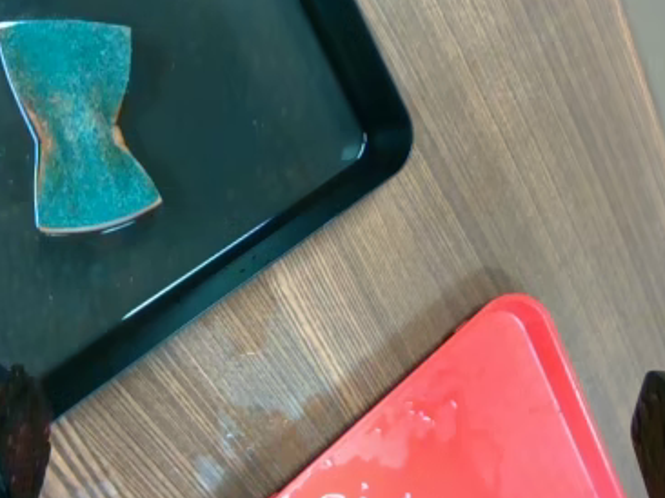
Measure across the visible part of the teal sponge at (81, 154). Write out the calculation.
Actual size ≈ 9.3 cm
Opposite edges: (57, 20), (96, 231)
Size in pixels = sqrt((96 - 57)^2 + (231 - 20)^2) = 215 px
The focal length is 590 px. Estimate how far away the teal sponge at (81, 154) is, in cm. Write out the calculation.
Depth = focal length * actual size / size in pixels = 590 * 9.3 / 215 = 25.5 cm
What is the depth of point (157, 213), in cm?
30.3
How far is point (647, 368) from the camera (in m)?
0.519
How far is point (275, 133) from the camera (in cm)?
33.4
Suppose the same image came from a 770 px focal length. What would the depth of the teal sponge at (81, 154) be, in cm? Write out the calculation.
Depth = focal length * actual size / size in pixels = 770 * 9.3 / 215 = 33.3 cm
